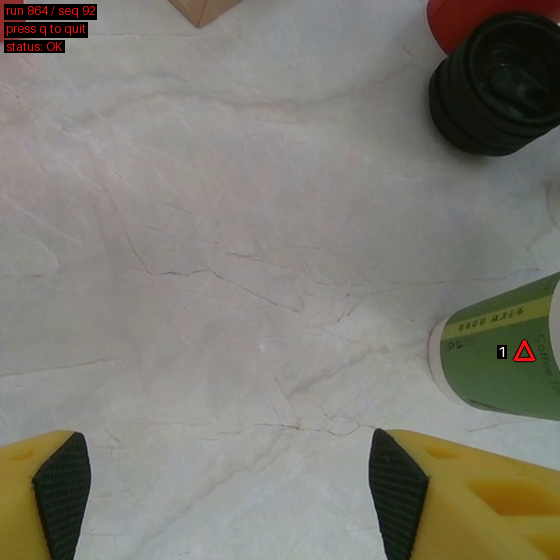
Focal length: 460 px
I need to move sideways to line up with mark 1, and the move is 5.6 inches to the right.
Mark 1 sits 8.6 inches from the camera.
